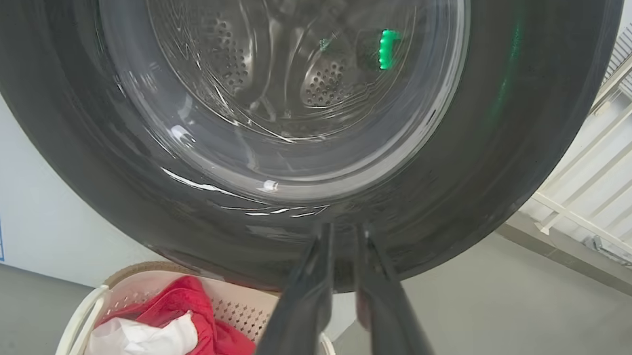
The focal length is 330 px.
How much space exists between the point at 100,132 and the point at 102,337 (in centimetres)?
23.2

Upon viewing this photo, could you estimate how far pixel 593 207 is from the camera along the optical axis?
63.96 inches

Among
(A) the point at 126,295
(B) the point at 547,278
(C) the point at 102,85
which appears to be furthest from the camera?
(B) the point at 547,278

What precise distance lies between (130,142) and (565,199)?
198.4 centimetres

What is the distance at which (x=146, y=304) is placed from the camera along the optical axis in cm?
42.3

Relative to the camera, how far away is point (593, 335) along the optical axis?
3.896 ft

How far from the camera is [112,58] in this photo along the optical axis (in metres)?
0.324

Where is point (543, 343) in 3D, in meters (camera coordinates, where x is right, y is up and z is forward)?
(0.771, -0.561, 0.997)

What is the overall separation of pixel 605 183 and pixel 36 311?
218.0 cm

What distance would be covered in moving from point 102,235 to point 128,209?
5.56 inches

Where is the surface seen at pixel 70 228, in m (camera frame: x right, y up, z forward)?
(-0.319, -0.068, 0.447)

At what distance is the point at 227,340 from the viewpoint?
0.463 metres

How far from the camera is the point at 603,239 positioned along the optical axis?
1.725m

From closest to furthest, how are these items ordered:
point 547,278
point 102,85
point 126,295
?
point 102,85 < point 126,295 < point 547,278

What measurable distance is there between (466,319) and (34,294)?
99.2 centimetres

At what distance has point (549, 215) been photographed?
1.665 m

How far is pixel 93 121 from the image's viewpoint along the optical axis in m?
0.329

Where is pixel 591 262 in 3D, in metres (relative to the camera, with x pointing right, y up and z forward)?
(1.521, -0.465, 1.628)

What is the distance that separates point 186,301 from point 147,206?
0.526 feet

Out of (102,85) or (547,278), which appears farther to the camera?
(547,278)

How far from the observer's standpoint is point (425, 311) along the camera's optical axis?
860mm

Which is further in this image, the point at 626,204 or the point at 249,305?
the point at 626,204

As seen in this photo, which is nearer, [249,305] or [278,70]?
[278,70]
